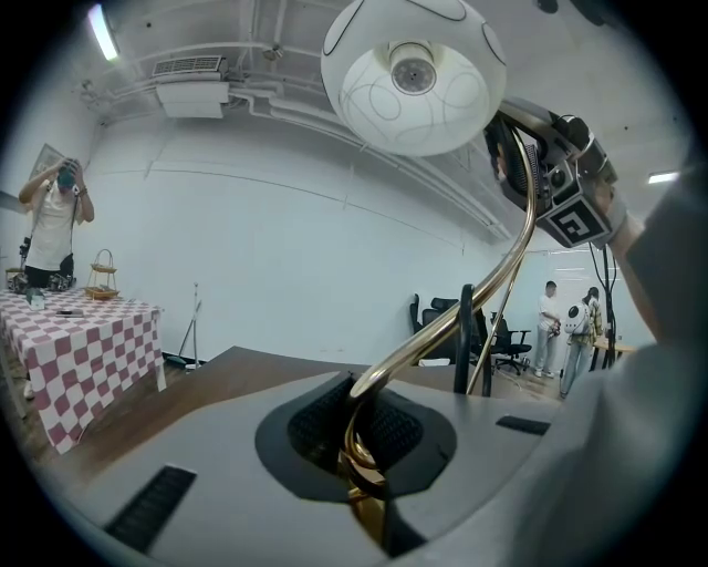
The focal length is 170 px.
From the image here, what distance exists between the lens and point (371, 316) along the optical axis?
6.747ft

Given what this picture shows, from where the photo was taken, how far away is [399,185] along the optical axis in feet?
7.187

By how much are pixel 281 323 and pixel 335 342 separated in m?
0.657

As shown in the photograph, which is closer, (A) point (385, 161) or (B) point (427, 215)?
(A) point (385, 161)

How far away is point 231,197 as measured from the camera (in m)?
1.421

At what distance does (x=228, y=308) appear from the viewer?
4.799ft

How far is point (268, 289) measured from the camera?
1.612 meters

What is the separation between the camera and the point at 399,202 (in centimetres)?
219.1

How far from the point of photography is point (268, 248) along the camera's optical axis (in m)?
1.597

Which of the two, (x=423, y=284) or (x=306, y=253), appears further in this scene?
(x=423, y=284)

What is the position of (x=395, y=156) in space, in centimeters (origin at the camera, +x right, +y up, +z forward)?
(50.5, 148.8, 164.8)

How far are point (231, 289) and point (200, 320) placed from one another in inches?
19.04

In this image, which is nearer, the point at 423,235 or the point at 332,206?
the point at 332,206

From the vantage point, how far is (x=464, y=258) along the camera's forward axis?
2.783 meters

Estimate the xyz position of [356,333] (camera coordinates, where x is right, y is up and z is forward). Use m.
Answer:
(0.054, -0.614, 1.993)

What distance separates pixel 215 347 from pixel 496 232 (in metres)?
4.958

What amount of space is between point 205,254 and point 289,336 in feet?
4.034

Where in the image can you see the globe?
(412, 79)
